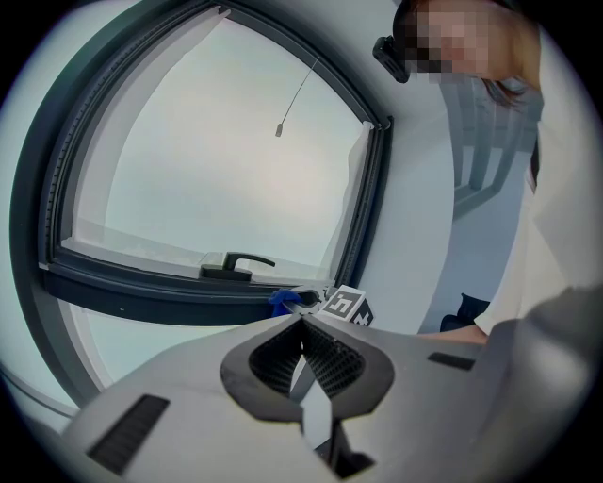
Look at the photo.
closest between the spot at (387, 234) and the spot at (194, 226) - the spot at (194, 226)
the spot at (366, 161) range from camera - 52.6cm
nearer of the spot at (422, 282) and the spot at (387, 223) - the spot at (422, 282)
